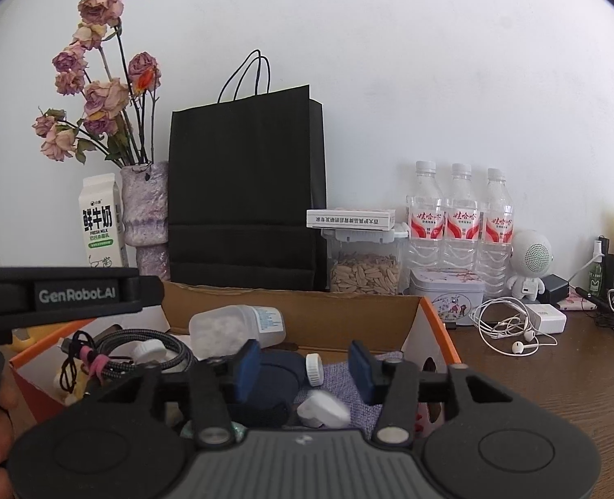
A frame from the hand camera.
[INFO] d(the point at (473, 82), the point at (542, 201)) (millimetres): 248
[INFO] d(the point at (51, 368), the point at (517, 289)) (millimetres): 645
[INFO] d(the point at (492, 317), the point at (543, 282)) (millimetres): 178
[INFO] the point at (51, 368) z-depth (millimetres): 180
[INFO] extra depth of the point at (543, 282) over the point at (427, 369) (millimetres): 212
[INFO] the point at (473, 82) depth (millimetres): 422
